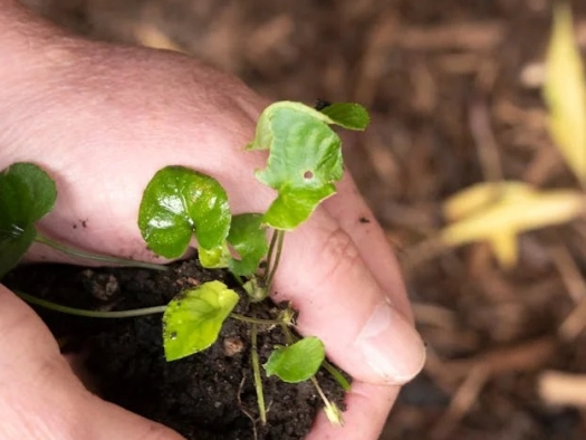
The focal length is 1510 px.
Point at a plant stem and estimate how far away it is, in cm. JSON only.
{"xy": [88, 311], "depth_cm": 41.1}
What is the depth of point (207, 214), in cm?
38.9
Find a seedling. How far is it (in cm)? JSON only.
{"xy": [202, 222], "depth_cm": 38.9}
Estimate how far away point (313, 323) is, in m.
0.423
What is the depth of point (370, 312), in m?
0.426
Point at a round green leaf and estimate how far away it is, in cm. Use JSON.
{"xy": [297, 161], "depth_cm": 37.3}
